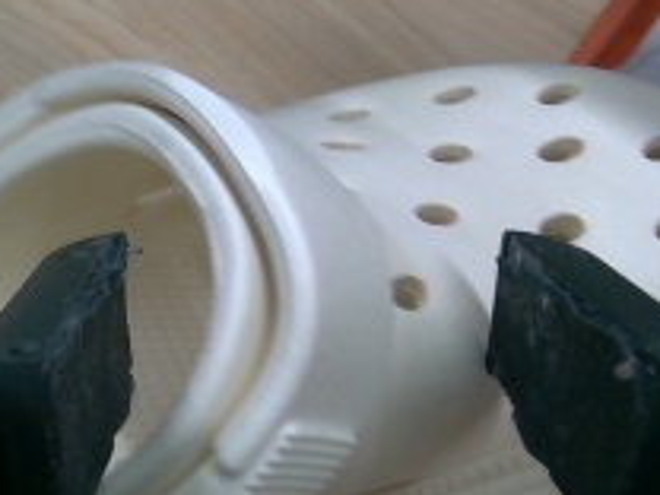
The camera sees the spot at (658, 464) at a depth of 7.1 centimetres.
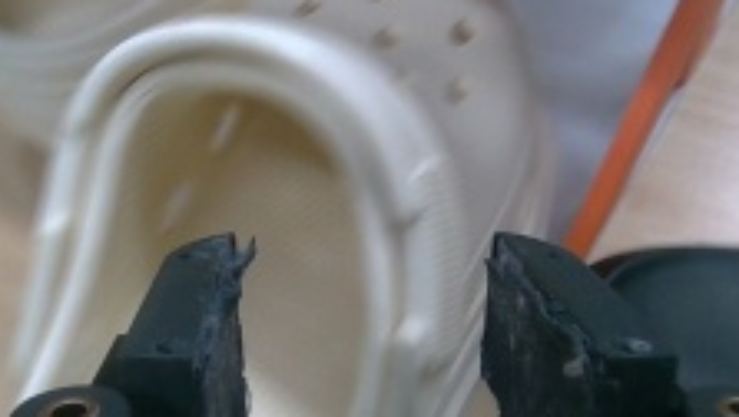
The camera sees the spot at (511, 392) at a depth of 9.5 centimetres.
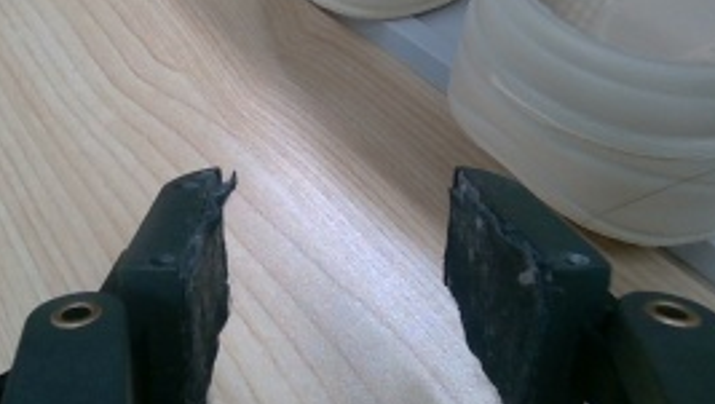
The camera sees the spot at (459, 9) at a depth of 20.1 centimetres.
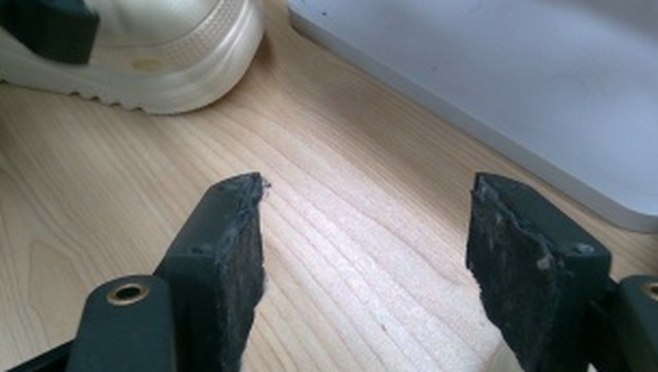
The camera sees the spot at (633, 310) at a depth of 6.4 centimetres.
